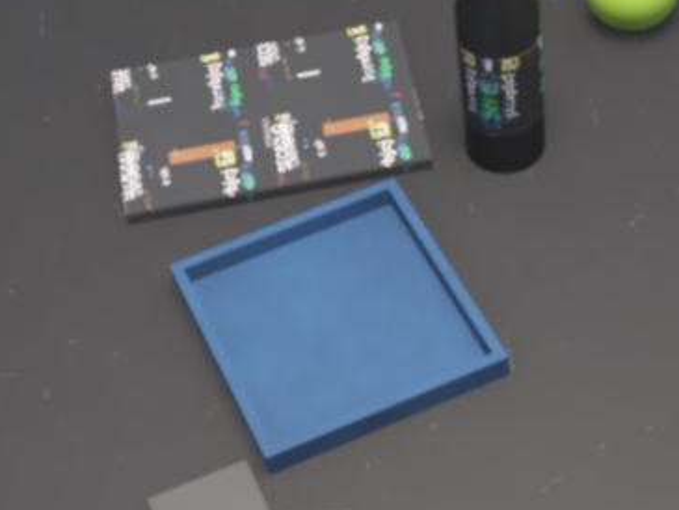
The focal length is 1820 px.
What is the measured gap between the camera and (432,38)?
1452mm

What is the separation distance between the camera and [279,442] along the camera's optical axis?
118.4cm

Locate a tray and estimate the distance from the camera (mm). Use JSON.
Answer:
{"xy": [337, 324], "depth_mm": 1265}

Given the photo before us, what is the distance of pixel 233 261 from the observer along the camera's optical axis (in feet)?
4.295

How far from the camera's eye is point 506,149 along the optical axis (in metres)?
1.326

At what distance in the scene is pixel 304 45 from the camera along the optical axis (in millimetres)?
1446

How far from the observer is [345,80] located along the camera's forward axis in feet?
4.640

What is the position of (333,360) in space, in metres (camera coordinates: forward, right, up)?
(1.245, -0.004, -0.072)

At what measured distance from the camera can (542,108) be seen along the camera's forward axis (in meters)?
1.322

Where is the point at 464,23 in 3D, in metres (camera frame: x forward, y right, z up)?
(1.251, 0.086, 0.159)

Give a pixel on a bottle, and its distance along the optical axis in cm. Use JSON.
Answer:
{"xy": [499, 43], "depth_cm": 124.8}

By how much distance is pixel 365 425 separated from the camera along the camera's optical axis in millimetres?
1197
